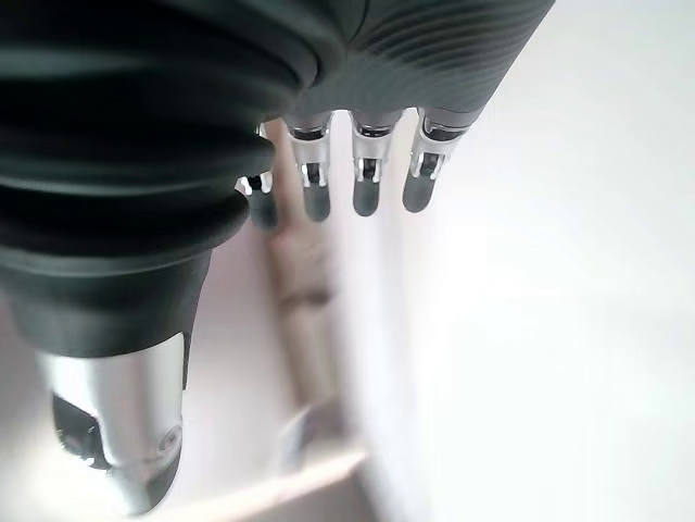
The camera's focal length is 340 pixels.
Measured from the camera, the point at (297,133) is 13.9 cm away.
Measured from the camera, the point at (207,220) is 6.0 cm away.
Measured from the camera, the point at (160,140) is 4.8 cm away.
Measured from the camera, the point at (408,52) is 7.3 cm away.
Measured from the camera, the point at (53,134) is 4.2 cm away.
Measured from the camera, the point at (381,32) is 6.6 cm away.
